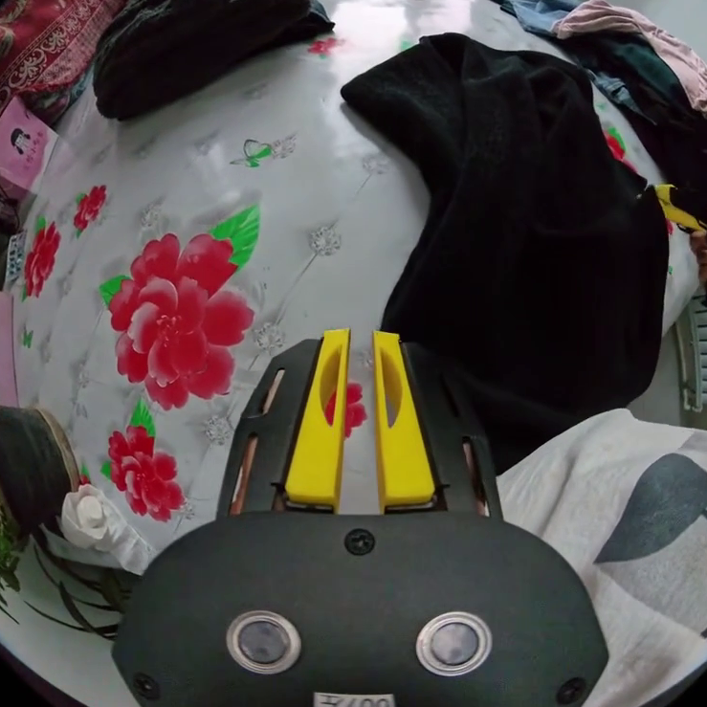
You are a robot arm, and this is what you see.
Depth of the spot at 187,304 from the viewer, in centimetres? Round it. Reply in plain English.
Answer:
Seen from the camera, the spot at 187,304 lies at a depth of 29 centimetres.
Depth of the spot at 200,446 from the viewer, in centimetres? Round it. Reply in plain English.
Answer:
Seen from the camera, the spot at 200,446 lies at a depth of 29 centimetres.
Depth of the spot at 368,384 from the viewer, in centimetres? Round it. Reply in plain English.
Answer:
Seen from the camera, the spot at 368,384 lies at a depth of 29 centimetres.
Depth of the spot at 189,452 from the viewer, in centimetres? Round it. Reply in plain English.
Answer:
Seen from the camera, the spot at 189,452 lies at a depth of 29 centimetres.
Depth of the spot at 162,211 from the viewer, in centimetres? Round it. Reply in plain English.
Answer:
Seen from the camera, the spot at 162,211 lies at a depth of 28 centimetres.
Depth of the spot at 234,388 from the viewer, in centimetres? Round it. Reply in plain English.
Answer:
Seen from the camera, the spot at 234,388 lies at a depth of 29 centimetres.
